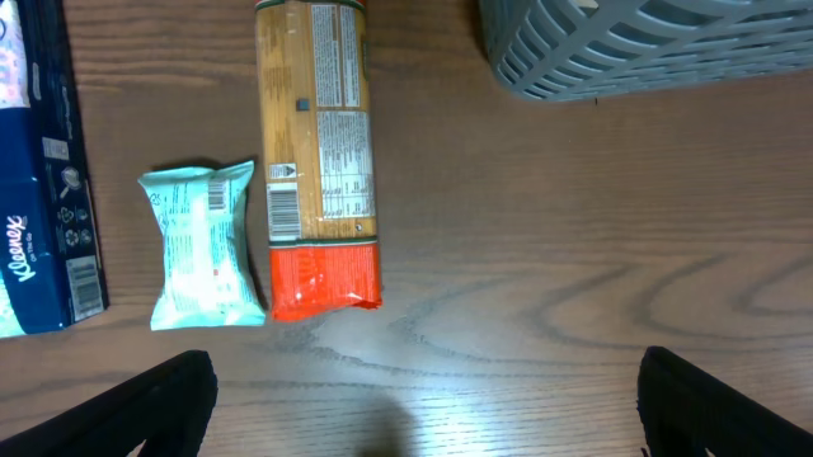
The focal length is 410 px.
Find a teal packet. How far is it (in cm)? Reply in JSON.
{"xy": [196, 194], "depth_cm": 30.3}
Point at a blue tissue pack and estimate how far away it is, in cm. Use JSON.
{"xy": [55, 293], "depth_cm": 28.3}
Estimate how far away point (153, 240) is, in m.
0.335
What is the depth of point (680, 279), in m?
0.364
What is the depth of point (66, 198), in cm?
30.0
